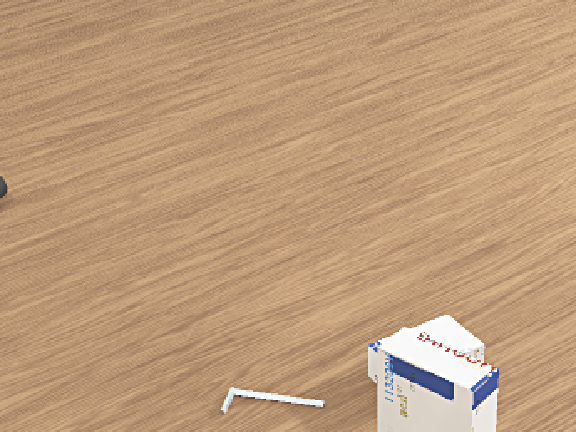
Estimate how far from the lens the box at (437, 407) is. Roughly is fine. Somewhere near 76 centimeters.
From the camera's point of view, which is nearer: the spot at (402, 260) or the spot at (156, 411)? Pretty sure it's the spot at (156, 411).
Which is farther out, the spot at (17, 394) or the spot at (72, 9)? Farther: the spot at (72, 9)
